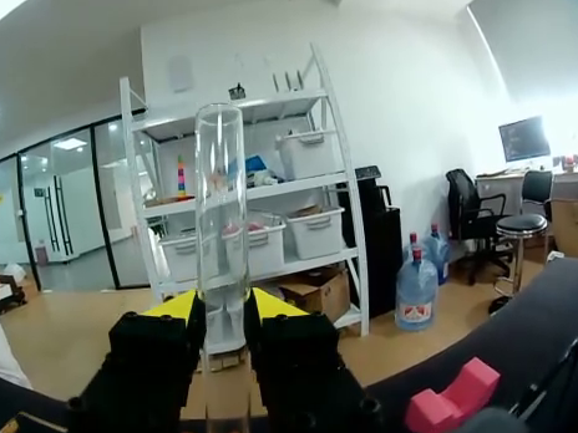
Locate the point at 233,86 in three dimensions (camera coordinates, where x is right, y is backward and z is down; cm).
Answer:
(-36.7, -169.5, -93.5)

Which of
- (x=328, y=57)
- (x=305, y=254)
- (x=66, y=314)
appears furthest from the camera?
(x=66, y=314)

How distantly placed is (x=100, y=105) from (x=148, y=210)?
2.624 metres

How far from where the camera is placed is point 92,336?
5.319ft

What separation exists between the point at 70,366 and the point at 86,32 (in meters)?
2.741

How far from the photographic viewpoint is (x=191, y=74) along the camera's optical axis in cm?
162.5

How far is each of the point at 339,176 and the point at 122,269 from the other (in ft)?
9.826

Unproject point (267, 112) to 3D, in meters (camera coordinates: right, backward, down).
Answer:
(-0.118, -1.528, -0.637)

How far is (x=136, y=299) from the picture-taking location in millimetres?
2517

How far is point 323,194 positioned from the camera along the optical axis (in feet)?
6.074

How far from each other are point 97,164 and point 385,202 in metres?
3.281

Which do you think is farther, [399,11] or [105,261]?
[105,261]

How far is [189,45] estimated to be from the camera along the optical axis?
1.603m

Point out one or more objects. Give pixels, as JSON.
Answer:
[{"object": "clear test tube", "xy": [221, 193]}]

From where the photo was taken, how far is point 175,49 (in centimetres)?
158.3

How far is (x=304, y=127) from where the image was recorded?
1.788 metres

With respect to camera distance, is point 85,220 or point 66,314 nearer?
point 66,314

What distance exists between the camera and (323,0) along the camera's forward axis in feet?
5.655
